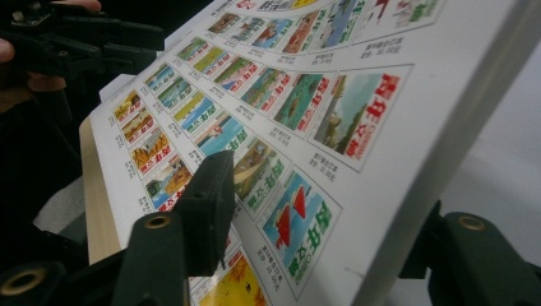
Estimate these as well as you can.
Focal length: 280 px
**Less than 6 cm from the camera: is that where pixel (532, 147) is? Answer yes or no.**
no

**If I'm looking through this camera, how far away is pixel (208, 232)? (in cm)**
7.5

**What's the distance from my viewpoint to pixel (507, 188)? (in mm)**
130

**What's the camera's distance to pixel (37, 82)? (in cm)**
24.4

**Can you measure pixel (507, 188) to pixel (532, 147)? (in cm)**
2.6

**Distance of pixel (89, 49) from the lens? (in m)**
0.223

